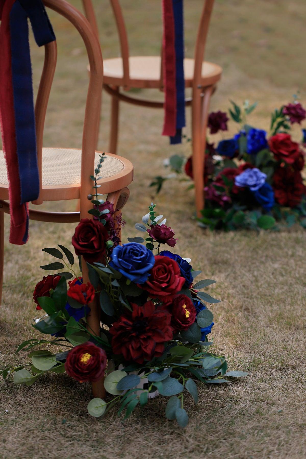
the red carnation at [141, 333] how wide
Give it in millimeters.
143 millimeters
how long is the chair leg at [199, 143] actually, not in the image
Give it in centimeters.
Probably 42.3 centimeters.
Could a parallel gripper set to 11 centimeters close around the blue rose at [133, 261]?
Yes.
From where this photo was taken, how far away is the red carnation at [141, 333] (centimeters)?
About 157.5 centimeters.
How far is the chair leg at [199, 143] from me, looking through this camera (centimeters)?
I'd say 247.3 centimeters.
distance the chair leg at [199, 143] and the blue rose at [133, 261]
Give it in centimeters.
They're about 100.0 centimeters apart.
